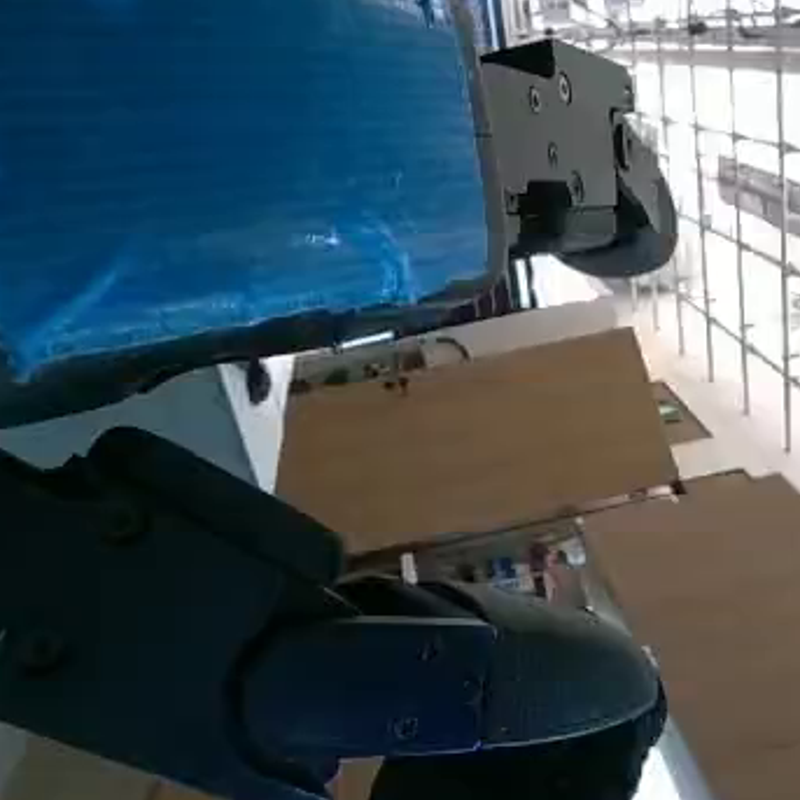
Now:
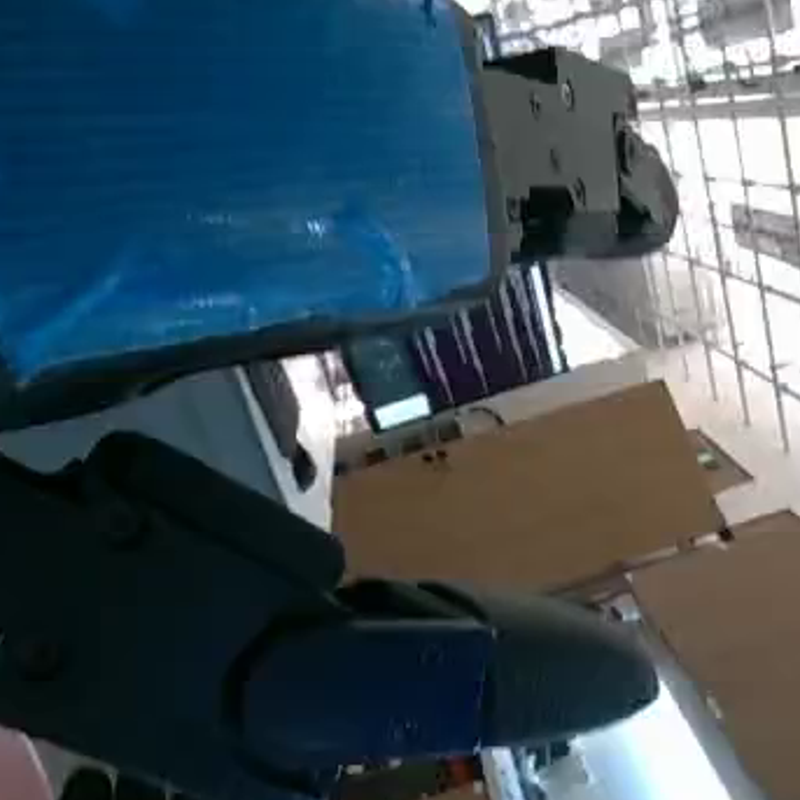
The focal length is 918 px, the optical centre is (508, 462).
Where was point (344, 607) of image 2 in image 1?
on the gripper
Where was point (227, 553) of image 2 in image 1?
on the gripper
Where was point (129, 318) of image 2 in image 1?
on the gripper
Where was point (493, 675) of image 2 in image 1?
on the gripper
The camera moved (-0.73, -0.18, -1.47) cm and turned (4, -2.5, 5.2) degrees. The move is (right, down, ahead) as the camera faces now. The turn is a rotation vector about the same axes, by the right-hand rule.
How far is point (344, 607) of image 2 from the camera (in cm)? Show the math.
Match in image 1: it moves with the camera, so can't triangulate
Depth ≈ 8.6 cm
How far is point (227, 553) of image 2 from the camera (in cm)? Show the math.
Match in image 1: it moves with the camera, so can't triangulate
Depth ≈ 8.1 cm
